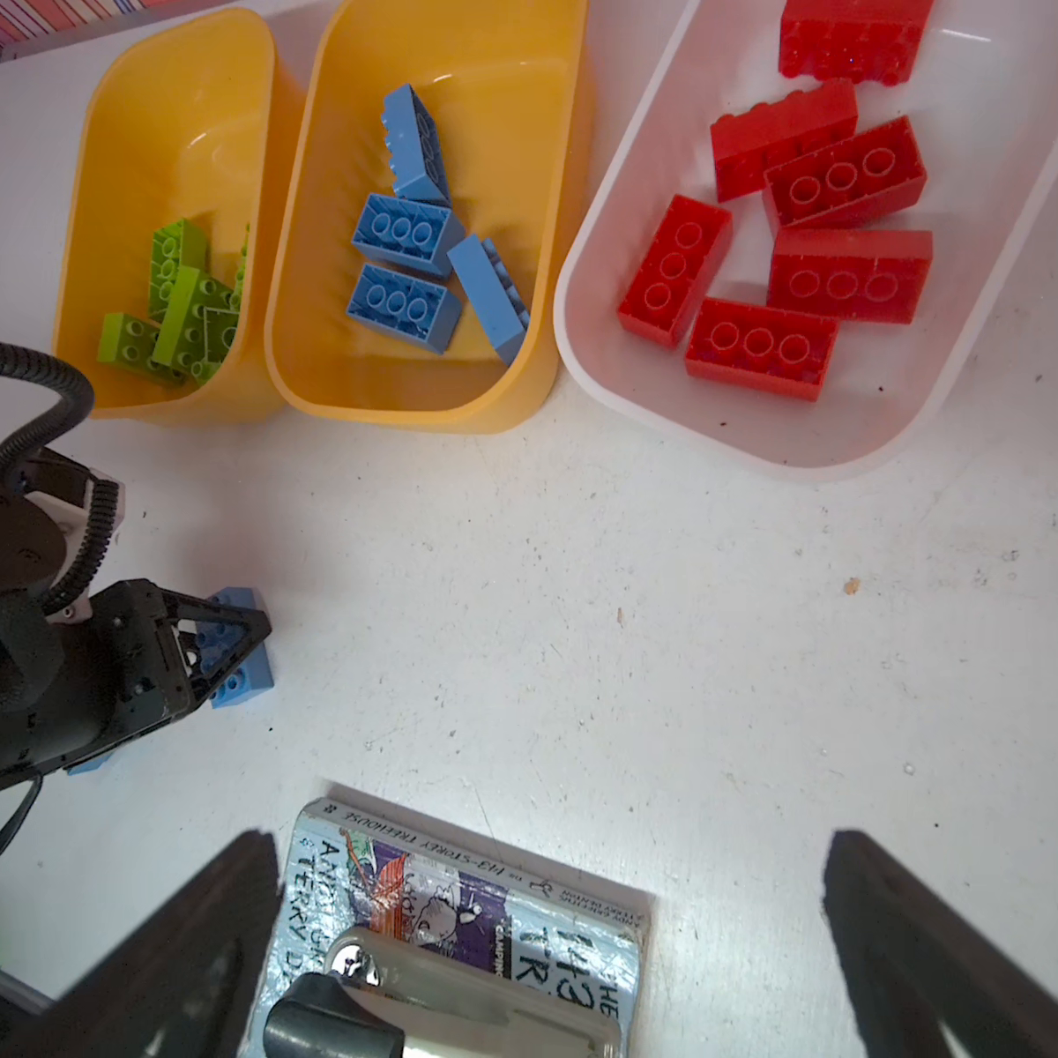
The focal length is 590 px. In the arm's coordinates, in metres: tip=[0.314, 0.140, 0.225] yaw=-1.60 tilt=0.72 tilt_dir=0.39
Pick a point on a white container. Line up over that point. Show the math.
White container: at (1014, 60)
Going straight down, the gripper lands at: (681, 714)
Error right in the image ≈ 0.164 m
Error up in the image ≈ 0.279 m
Image right, in the arm's axes = (cos(yaw), sin(yaw)) = (cos(-1.60), sin(-1.60)) = (-0.029, -1.000)
Image up, in the arm's axes = (-sin(yaw), cos(yaw)) = (1.000, -0.029)
Move = error right × image right + error up × image up = 0.164 × (-0.029, -1.000) + 0.279 × (1.000, -0.029) = (0.274, -0.172) m
New position = tip + move = (0.314, 0.140) + (0.274, -0.172) = (0.588, -0.032) m
Length of the move = √(0.274² + (-0.172)²) = 0.324 m
Lined up to begin with (within 0.02 m)? 0.324 ≥ 0.02, so no
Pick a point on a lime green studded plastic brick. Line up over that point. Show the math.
Lime green studded plastic brick: at (197, 292)
Going straight down, the gripper lands at: (681, 714)
Error right in the image ≈ -0.302 m
Error up in the image ≈ 0.248 m
Image right, in the arm's axes = (cos(yaw), sin(yaw)) = (cos(-1.60), sin(-1.60)) = (-0.029, -1.000)
Image up, in the arm's axes = (-sin(yaw), cos(yaw)) = (1.000, -0.029)
Move = error right × image right + error up × image up = -0.302 × (-0.029, -1.000) + 0.248 × (1.000, -0.029) = (0.257, 0.295) m
New position = tip + move = (0.314, 0.140) + (0.257, 0.295) = (0.571, 0.435) m
Length of the move = √(0.257² + 0.295²) = 0.391 m
Lined up to begin with (within 0.02 m)? 0.391 ≥ 0.02, so no
